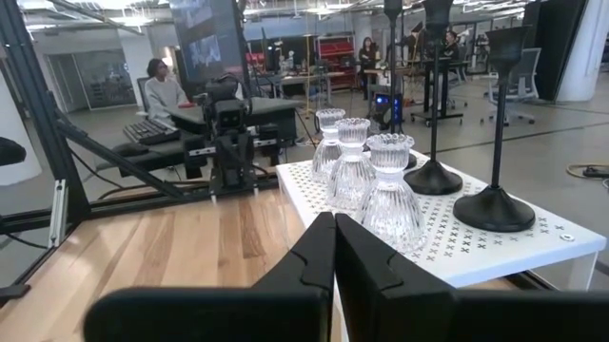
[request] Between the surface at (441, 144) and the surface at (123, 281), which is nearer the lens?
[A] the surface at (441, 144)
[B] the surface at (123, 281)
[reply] [B] the surface at (123, 281)
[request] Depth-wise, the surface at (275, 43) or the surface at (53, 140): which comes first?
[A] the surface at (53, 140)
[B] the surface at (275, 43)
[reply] [A] the surface at (53, 140)
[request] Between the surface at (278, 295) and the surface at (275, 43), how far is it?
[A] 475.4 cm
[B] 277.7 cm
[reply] [A] 475.4 cm
